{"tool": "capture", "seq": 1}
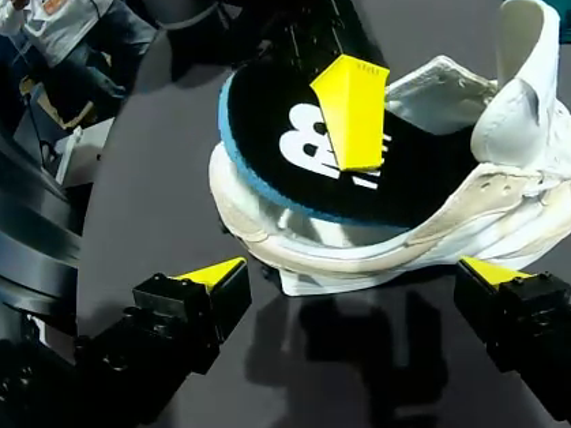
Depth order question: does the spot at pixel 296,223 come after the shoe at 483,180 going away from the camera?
Yes.
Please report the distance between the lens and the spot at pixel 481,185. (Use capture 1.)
Approx. 3.6 inches.
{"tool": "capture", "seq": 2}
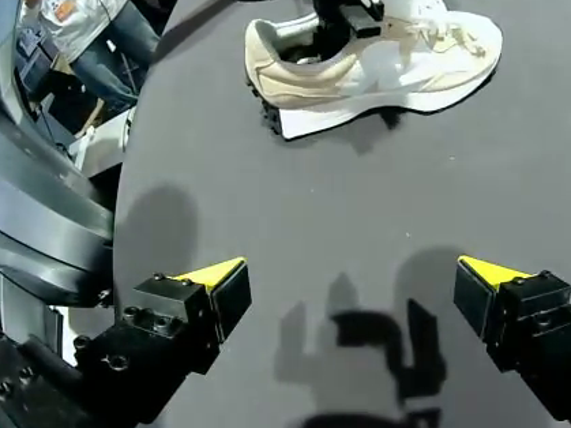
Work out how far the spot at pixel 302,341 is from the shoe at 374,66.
Approx. 9.8 inches.
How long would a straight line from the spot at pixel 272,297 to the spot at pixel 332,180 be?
Approx. 4.9 inches.
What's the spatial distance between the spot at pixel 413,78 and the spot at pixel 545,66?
Approx. 8.6 inches.
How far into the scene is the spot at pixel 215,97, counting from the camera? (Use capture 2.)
Approx. 14.6 inches.
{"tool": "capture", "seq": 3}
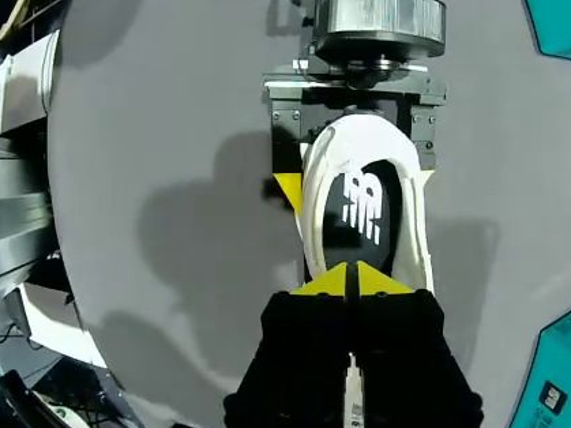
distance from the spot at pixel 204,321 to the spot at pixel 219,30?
Approx. 11.2 inches.
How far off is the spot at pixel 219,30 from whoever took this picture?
Approx. 9.1 inches.
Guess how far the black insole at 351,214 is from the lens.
Approx. 8.3 inches.
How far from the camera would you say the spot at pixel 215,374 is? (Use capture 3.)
Approx. 11.7 inches.
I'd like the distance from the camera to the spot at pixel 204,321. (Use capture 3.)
Approx. 11.1 inches.
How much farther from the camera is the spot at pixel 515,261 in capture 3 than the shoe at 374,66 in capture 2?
1.5 inches.
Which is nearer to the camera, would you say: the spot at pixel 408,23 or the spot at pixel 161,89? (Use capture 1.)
The spot at pixel 408,23.
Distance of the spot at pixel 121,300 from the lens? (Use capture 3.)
Approx. 11.3 inches.
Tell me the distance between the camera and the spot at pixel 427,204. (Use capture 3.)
Approx. 9.9 inches.
